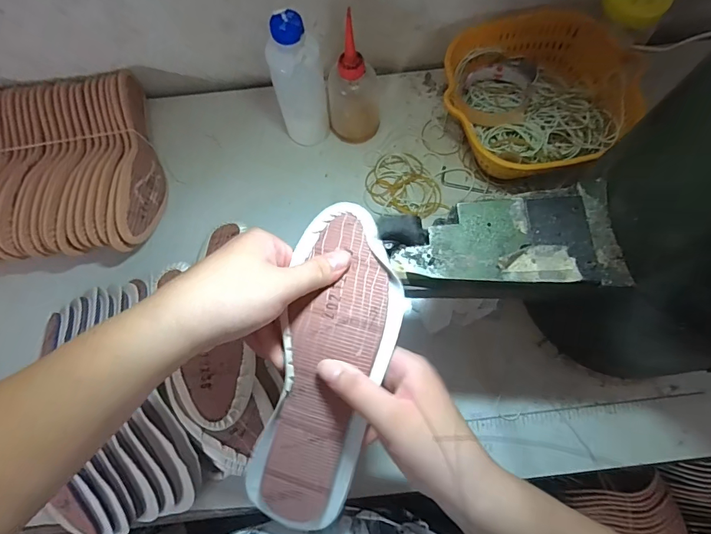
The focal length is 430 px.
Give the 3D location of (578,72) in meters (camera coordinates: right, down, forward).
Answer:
(0.281, -0.245, 0.536)

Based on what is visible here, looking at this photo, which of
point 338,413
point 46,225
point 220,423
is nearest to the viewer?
point 338,413

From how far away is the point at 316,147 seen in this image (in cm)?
56.6

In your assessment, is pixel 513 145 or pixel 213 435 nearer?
pixel 213 435

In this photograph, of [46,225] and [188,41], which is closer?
[46,225]

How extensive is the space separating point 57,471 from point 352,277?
202 mm

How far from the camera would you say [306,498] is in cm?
32.2

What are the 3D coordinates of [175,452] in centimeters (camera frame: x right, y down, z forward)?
(-17.7, 18.2, 42.9)

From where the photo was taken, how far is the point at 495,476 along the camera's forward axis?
26.7 cm

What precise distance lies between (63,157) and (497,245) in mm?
486

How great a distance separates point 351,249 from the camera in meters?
0.322

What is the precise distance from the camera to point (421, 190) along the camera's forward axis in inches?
20.99

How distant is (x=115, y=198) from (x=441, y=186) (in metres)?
0.372

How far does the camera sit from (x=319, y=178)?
55.7 centimetres

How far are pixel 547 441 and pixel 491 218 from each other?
10.54 inches

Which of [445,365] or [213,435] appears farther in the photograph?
[445,365]

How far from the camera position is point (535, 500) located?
265mm

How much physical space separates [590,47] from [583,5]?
4.8 cm

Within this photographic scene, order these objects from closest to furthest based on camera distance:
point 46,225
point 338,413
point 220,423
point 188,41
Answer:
point 338,413
point 220,423
point 46,225
point 188,41

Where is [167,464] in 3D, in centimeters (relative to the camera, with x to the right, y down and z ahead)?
(-18.6, 19.6, 43.3)

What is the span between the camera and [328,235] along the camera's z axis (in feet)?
1.082

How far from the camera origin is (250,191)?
22.54 inches

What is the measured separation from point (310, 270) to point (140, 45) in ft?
1.359
